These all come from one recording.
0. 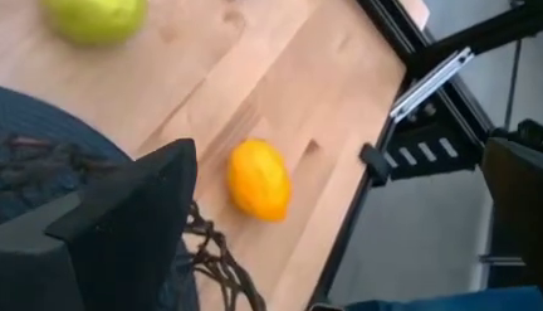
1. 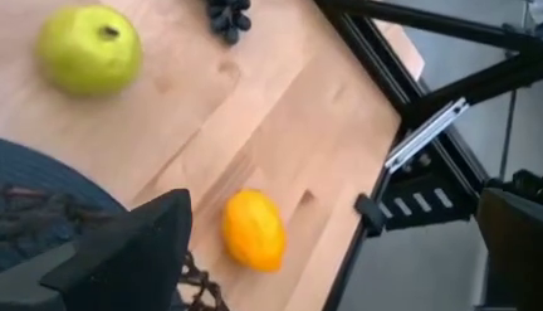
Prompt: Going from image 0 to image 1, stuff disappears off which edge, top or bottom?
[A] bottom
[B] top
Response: A

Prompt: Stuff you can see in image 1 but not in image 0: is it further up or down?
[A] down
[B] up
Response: B

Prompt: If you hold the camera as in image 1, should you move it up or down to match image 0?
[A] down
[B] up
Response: A

